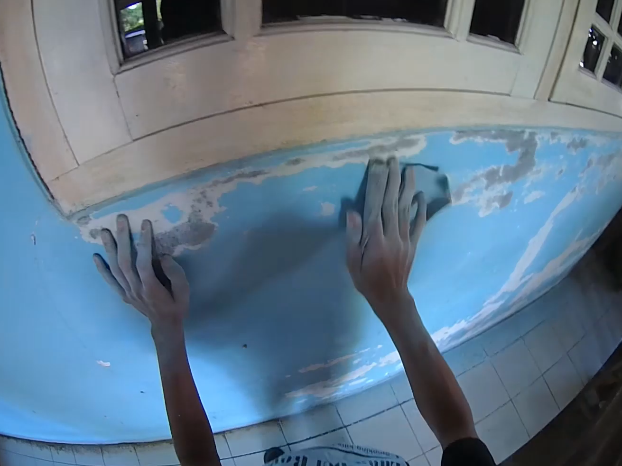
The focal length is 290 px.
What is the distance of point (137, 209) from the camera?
24.3 centimetres

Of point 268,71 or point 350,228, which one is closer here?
point 268,71

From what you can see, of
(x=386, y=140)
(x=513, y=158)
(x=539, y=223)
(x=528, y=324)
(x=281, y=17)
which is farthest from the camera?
(x=528, y=324)

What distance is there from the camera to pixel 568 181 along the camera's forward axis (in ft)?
1.559

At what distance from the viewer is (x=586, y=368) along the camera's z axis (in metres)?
1.146

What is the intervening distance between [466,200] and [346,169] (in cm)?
22.7

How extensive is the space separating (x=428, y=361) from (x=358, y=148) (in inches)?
10.51

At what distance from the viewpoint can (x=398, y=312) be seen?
33.1cm

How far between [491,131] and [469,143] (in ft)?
0.130

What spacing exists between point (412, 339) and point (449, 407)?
115mm

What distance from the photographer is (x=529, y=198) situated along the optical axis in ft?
1.510

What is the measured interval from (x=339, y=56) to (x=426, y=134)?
138 millimetres

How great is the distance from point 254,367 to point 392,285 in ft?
1.500

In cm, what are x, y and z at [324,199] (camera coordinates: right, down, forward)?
(1.4, -3.6, 31.7)

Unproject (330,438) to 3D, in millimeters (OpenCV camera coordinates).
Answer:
(57, 965, 1126)

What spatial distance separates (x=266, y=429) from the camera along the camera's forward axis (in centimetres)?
121.8

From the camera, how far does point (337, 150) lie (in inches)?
10.71

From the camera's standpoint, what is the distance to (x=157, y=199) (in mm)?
246

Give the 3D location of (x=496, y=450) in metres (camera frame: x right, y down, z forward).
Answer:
(0.865, 1.077, 0.906)

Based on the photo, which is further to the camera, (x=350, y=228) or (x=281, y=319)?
(x=281, y=319)

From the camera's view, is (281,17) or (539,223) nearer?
(281,17)

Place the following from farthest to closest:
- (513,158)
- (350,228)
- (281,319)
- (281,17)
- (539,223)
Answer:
(539,223) > (281,319) > (513,158) > (350,228) > (281,17)

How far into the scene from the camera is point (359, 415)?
1235 millimetres
